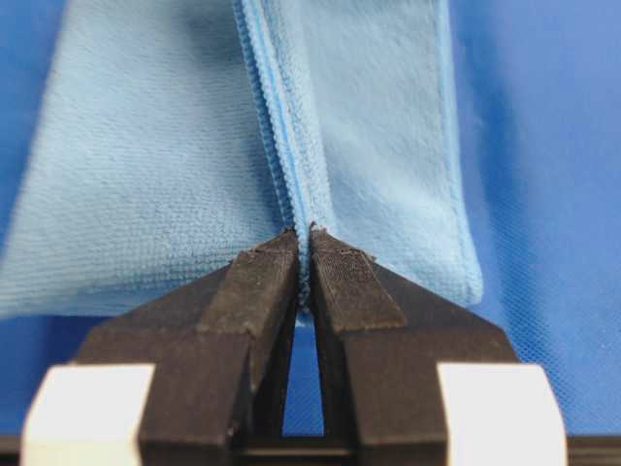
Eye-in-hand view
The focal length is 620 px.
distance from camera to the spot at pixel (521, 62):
0.215 m
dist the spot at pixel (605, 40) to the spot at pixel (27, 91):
0.207 m
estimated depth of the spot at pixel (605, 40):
0.218 m
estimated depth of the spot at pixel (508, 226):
0.201 m
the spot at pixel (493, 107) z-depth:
0.211 m
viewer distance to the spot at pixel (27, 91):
0.221 m
